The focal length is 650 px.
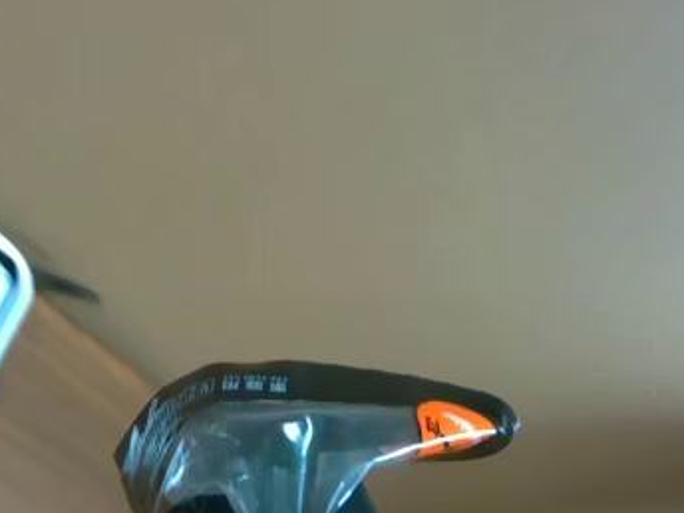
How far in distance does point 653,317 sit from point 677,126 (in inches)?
7.70

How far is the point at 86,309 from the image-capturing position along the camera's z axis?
0.490 metres

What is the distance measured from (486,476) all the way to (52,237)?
54.4cm

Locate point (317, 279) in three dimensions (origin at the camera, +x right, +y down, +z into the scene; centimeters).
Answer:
(-1.9, 1.7, 48.4)

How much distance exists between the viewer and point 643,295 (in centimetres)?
52.1

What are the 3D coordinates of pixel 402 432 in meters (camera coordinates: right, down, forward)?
(0.008, 0.023, 0.085)

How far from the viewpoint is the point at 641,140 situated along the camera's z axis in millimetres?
411

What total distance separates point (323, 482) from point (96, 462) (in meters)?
0.436

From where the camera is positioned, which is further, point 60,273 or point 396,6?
point 60,273

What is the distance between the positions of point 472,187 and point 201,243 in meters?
0.188

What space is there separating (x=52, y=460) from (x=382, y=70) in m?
0.329

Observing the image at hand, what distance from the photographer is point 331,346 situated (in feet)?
1.797

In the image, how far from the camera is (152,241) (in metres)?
0.445

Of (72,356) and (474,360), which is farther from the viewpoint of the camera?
(474,360)

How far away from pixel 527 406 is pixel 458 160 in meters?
0.323

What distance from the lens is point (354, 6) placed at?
334 mm

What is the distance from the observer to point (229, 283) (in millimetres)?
481

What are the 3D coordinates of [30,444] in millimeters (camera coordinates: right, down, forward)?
(-204, 124, 405)

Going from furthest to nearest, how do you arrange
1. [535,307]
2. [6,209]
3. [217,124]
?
[535,307], [6,209], [217,124]

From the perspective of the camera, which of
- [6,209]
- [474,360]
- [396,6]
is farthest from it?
[474,360]

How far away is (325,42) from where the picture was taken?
1.138 ft

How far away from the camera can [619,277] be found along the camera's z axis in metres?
0.505

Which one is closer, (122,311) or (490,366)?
(122,311)
